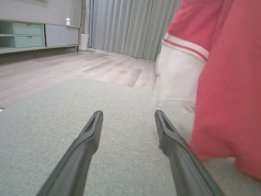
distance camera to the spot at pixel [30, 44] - 1.72 m
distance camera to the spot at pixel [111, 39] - 3.67 m
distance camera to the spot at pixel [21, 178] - 0.16 m
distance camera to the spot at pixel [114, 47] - 3.73 m
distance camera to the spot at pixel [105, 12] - 3.45 m
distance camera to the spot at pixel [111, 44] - 3.72 m
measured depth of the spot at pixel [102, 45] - 3.75 m
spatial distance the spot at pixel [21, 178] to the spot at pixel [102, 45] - 3.98 m
